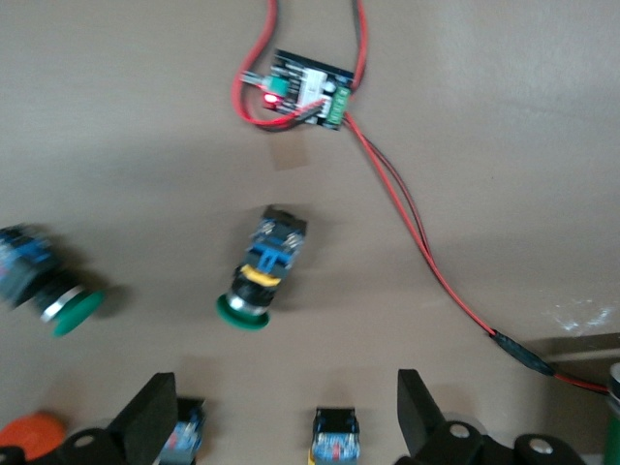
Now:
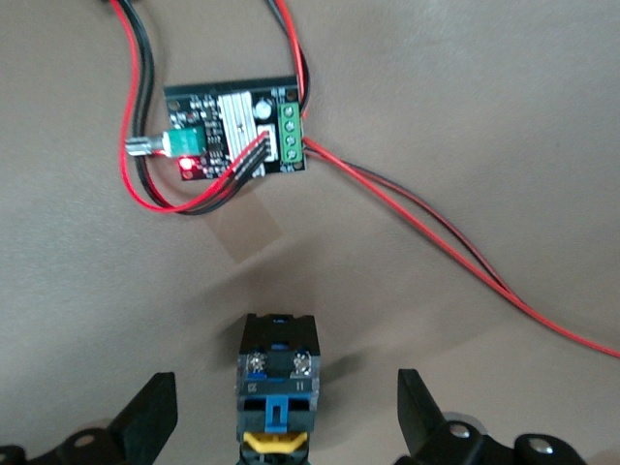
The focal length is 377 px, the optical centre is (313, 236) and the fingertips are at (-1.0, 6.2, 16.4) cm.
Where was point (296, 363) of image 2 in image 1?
[289, 237]
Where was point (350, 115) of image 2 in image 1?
[377, 109]
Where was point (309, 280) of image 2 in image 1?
[312, 199]
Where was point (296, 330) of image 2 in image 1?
[295, 222]
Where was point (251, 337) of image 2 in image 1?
[269, 214]
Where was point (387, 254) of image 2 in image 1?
[365, 202]
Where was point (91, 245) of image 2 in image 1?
[194, 124]
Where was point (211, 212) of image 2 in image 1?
[273, 133]
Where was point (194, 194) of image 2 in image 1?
[267, 118]
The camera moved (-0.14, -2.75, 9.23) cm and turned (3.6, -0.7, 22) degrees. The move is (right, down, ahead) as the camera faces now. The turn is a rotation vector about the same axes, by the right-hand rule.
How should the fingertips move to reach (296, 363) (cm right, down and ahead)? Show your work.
In image 1: (289, 237)
Lens distortion: small
Without the rotation = (289, 237) rotated by (-3.6, 0.7, -22) degrees = (300, 268)
Shift in y = 268 − 363 = -95 px
Pixels from centre = 268 − 236 = 32 px
Depth = (focal length × move down − pixels from centre × move ahead) ÷ shift = (377 × (-2.75) − 32 × 9.23) ÷ (-95) = (-1036.75 − 295.36) ÷ (-95) = -1332.11 ÷ (-95) = 14.0 cm
Right of the camera = (x − centre x) × depth ÷ focal length = (296 − 313) × 14.0 ÷ 377 = -0.6 cm
Down from the camera = (y − centre y) × depth ÷ focal length = (363 − 236) × 14.0 ÷ 377 = 4.7 cm
Offset = (right, down, depth) − fingertips = (-0.6, 4.7, 14.0) − (-1.0, 6.2, 16.4) = (0.4, -1.5, -2.4) cm
Would the fingertips close on that exact spot? maybe
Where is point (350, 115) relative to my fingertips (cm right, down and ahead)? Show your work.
In image 1: (377, 109)
Lens distortion: small
Without the rotation = (377, 109) rotated by (-3.6, 0.7, -22) degrees = (333, 119)
Shift in x = 333 − 350 = -17 px
Pixels from centre = 333 − 313 = 20 px
Depth = (focal length × move right − pixels from centre × move ahead) ÷ shift = (377 × (-0.14) − 20 × 9.23) ÷ (-17) = (-52.78 − 184.6) ÷ (-17) = -237.38 ÷ (-17) = 14.0 cm
Right of the camera = (x − centre x) × depth ÷ focal length = (350 − 313) × 14.0 ÷ 377 = 1.4 cm
Down from the camera = (y − centre y) × depth ÷ focal length = (115 − 236) × 14.0 ÷ 377 = -4.5 cm
Offset = (right, down, depth) − fingertips = (1.4, -4.5, 14.0) − (-1.0, 6.2, 16.4) = (2.4, -10.7, -2.4) cm
Would the fingertips close on that exact spot? no
